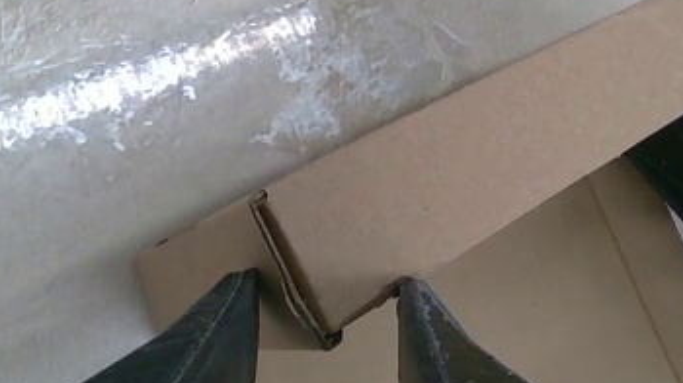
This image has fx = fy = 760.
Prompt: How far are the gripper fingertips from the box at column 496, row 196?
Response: 3.9 cm

